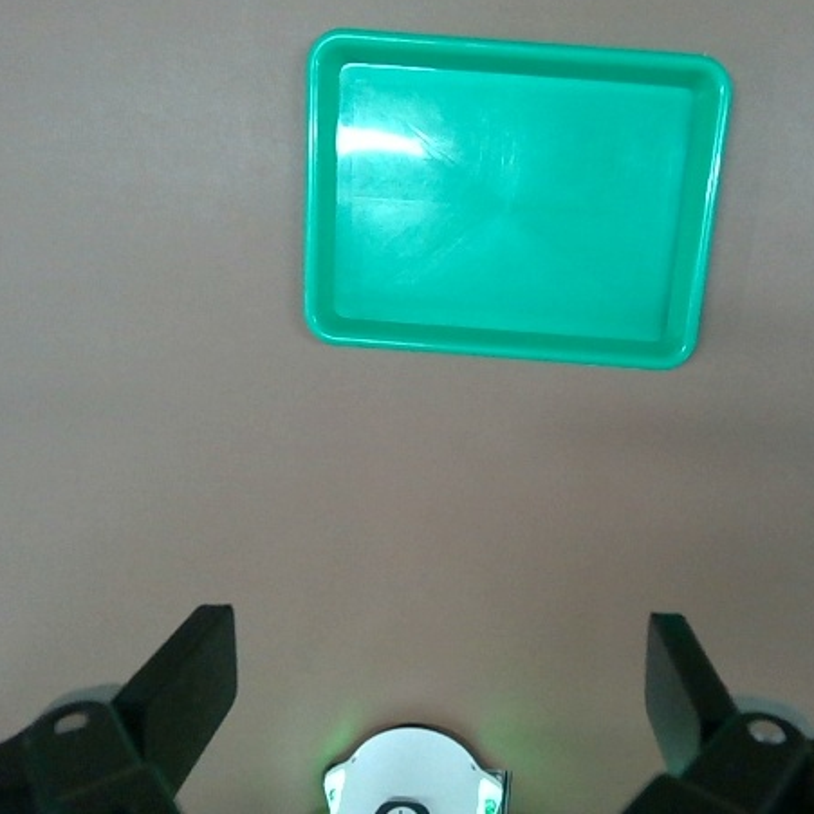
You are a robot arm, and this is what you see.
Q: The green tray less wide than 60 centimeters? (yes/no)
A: yes
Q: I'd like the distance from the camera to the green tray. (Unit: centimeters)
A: 59.8
